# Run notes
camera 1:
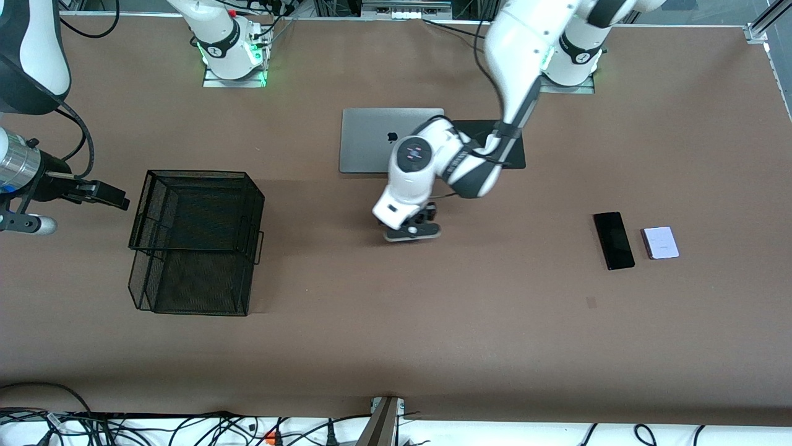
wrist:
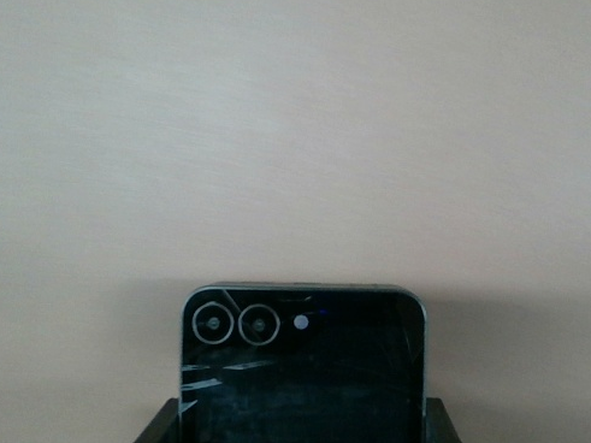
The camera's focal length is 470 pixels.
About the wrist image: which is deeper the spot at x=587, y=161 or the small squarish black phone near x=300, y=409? the spot at x=587, y=161
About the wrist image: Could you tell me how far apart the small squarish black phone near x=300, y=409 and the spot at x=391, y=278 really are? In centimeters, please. 7.3 cm
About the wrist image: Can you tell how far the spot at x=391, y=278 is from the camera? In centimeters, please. 18.7 cm
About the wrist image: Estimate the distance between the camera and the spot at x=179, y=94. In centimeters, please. 19.0 cm
